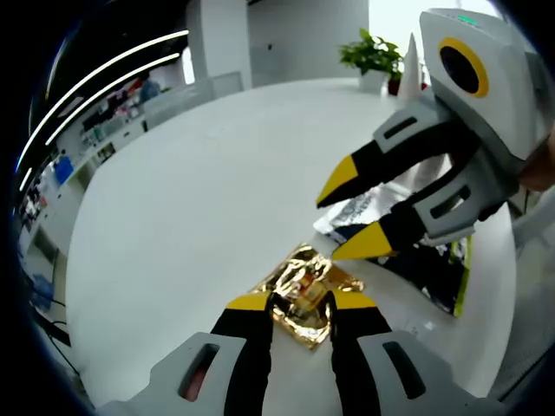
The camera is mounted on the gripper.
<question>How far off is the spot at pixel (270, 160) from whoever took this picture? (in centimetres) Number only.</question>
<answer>25.4</answer>
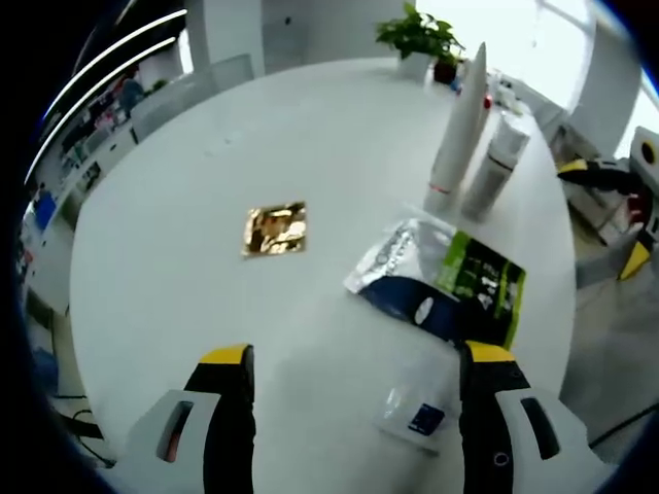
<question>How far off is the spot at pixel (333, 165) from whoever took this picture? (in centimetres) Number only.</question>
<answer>26.6</answer>
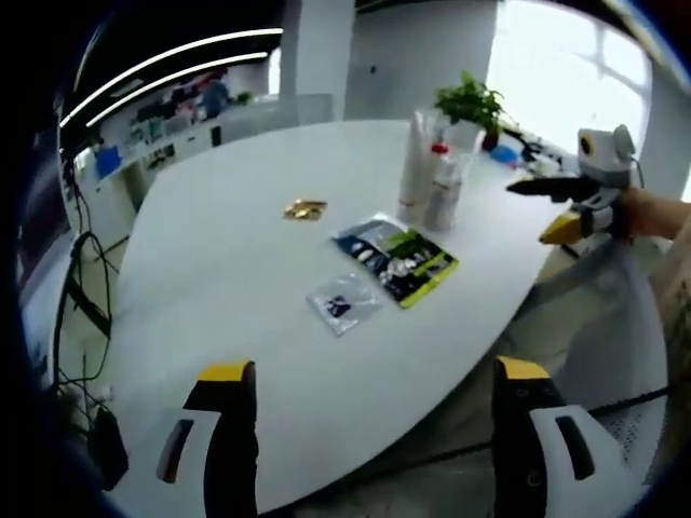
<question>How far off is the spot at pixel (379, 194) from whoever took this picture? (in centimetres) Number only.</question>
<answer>44.0</answer>
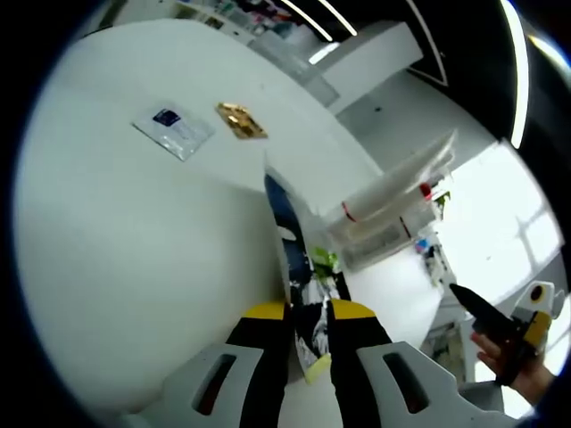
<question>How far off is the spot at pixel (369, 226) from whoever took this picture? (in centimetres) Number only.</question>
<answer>21.6</answer>
